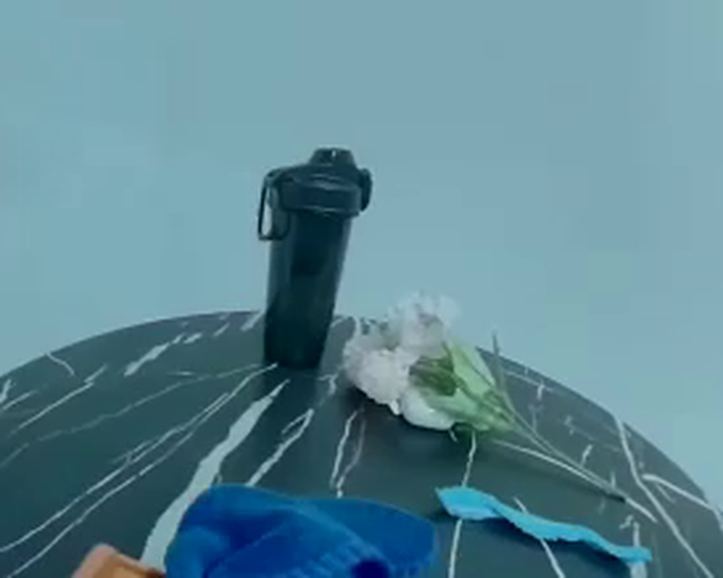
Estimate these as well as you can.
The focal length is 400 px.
Q1. distance camera the cloth at (262, 558)
Answer in a sentence.
A1. Along the camera's viewing axis, the cloth at (262, 558) is 8.3cm out.

Q2. how far away is the surface at (54, 85) from the camera in this shot
Answer in a sentence.
A2. Looking through the camera, the surface at (54, 85) is about 63.1cm away.

Q3. Report the depth value at the surface at (510, 188). Answer in a sentence.
A3. The distance from the camera to the surface at (510, 188) comes out to 99.8cm.

